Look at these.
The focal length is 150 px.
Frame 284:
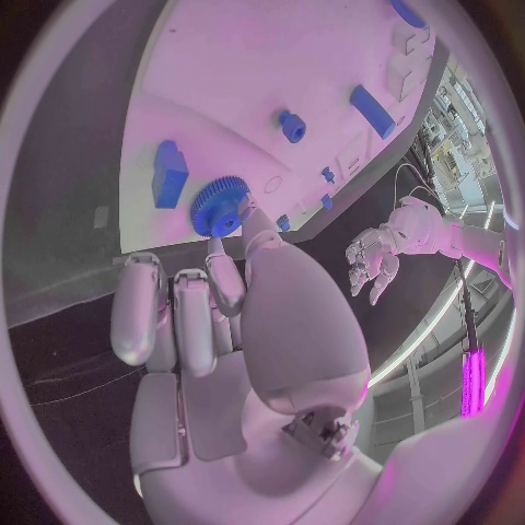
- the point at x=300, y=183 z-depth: 19.3 cm
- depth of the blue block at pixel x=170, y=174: 5.6 cm
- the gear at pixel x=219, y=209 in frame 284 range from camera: 11.6 cm
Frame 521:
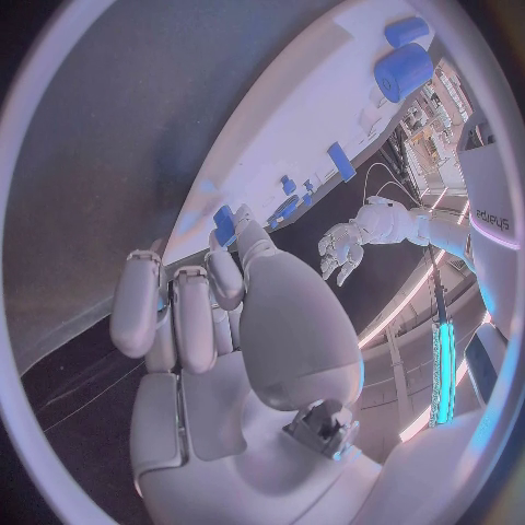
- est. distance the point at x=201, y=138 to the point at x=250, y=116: 2.8 cm
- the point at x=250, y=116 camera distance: 6.3 cm
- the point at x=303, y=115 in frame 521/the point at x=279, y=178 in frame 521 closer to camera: The point at x=303, y=115 in frame 521
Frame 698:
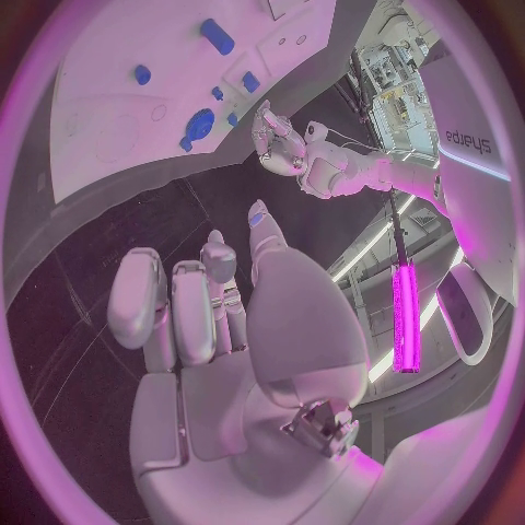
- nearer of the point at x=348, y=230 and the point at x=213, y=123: The point at x=213, y=123
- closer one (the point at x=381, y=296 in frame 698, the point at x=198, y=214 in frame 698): The point at x=198, y=214 in frame 698
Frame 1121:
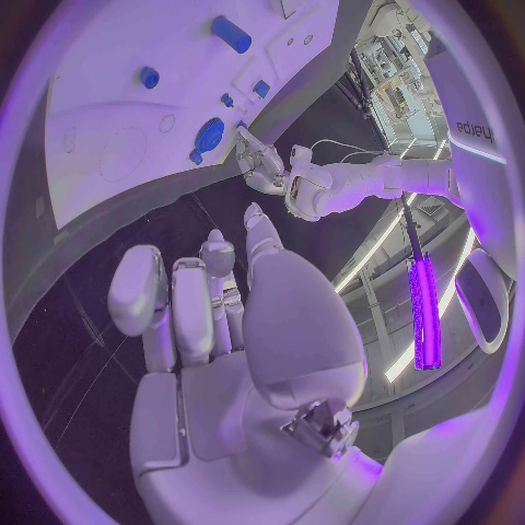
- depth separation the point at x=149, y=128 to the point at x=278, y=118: 30.9 cm
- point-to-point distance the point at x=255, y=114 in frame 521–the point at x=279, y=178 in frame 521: 8.0 cm
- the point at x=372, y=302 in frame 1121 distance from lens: 208.2 cm
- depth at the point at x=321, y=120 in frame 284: 9.3 cm
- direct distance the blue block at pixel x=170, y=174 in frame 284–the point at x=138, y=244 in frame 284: 9.4 cm
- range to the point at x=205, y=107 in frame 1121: 16.6 cm
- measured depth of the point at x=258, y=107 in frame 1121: 27.7 cm
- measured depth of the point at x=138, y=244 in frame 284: 11.2 cm
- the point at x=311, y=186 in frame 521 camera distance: 25.2 cm
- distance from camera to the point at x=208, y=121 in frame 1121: 19.8 cm
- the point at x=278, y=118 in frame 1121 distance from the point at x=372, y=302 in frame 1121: 272.8 cm
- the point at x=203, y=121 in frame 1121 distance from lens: 19.0 cm
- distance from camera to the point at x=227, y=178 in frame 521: 8.5 cm
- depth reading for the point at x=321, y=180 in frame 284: 22.1 cm
